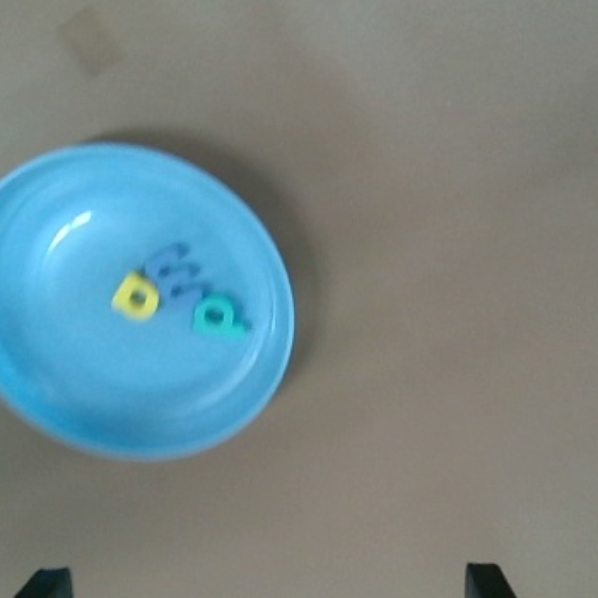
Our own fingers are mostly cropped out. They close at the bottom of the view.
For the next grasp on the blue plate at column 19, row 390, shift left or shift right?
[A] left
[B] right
A
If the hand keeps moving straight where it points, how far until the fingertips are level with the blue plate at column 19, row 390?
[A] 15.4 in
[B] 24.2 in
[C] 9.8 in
C
